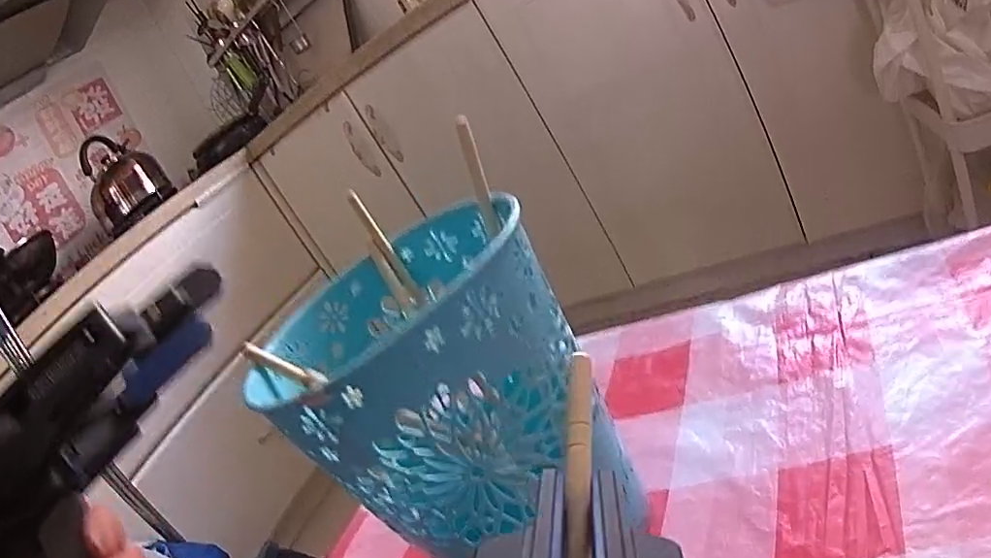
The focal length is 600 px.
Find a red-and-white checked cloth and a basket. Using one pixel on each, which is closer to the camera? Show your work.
Red-and-white checked cloth: at (964, 449), depth ≈ 20.9 cm
Basket: at (436, 419), depth ≈ 18.5 cm
Depths: 18.5 < 20.9
Closer: basket
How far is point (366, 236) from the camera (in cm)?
141.9
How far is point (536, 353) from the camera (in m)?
0.206
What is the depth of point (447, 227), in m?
0.276
